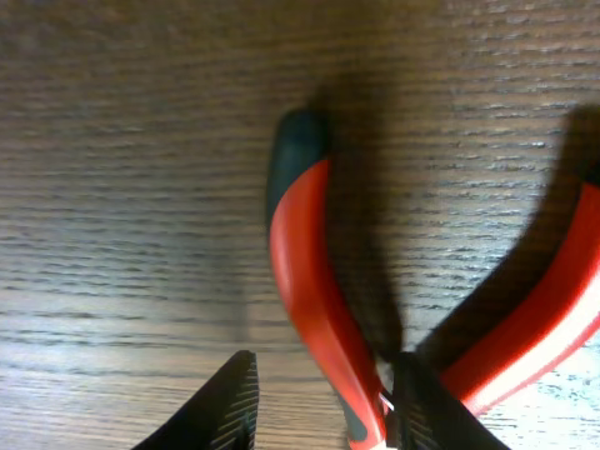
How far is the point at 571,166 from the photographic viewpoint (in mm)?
77

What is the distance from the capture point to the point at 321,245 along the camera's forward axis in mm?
79

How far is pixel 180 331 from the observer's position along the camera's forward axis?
0.363 feet

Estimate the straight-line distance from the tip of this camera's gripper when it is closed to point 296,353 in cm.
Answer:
1.4

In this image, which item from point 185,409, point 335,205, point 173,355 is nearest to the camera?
point 185,409

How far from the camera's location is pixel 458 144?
0.261 ft

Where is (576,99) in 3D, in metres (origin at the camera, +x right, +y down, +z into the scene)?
(0.052, -0.024, 0.072)

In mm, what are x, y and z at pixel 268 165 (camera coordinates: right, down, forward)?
(-7, -13, 89)

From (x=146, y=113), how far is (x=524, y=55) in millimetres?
76

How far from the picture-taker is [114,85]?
8.8 centimetres

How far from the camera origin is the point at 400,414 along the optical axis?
0.275 ft

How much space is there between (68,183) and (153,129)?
27 mm

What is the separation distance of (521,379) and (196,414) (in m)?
0.062

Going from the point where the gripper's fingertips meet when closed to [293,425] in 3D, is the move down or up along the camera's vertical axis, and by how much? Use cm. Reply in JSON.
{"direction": "down", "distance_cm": 2.3}

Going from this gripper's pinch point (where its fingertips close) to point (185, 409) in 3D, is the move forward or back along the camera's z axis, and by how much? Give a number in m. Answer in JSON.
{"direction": "back", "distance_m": 0.028}

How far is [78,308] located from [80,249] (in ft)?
0.062

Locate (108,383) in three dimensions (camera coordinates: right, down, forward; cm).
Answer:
(-5.7, 4.7, 12.4)

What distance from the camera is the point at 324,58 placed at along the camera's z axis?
0.078 m

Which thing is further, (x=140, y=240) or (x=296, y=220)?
(x=140, y=240)

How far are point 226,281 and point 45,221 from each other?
0.157 feet

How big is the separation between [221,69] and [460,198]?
56mm

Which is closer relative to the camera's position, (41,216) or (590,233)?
(590,233)

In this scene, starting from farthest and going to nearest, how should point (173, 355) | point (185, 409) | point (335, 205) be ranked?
point (173, 355) → point (335, 205) → point (185, 409)

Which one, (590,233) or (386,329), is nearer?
(590,233)

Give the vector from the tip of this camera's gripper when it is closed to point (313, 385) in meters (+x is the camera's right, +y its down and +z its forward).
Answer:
(-0.002, 0.009, 0.015)

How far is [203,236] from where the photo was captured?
98 mm

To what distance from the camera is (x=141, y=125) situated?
0.296 ft
